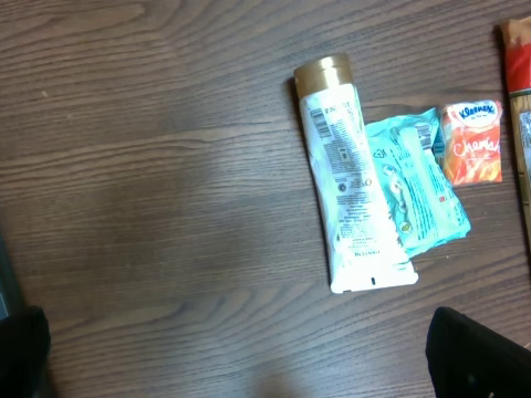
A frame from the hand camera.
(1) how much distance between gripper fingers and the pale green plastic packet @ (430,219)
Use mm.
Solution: I'd put it at 285 millimetres.
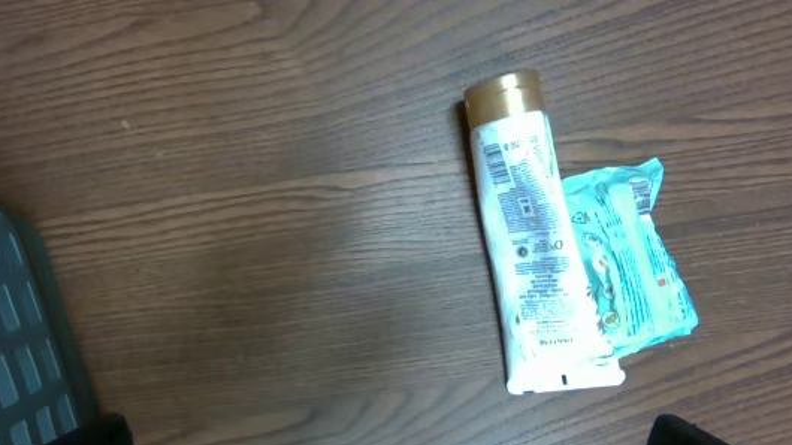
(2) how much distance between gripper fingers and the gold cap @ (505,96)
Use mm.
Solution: I'd put it at 254 millimetres.
